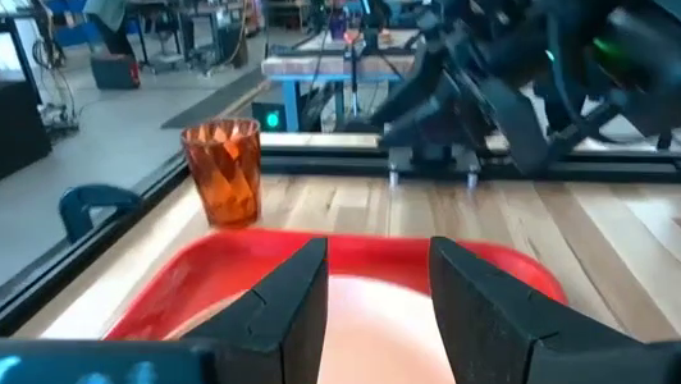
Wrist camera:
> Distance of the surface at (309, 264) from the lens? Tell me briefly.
Somewhere near 87 millimetres.
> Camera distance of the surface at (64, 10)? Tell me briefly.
4284 millimetres or so.
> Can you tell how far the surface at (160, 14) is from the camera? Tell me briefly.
Somewhere near 4682 millimetres.
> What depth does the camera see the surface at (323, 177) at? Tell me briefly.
615 millimetres.
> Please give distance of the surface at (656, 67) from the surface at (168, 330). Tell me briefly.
That's roughly 385 millimetres.
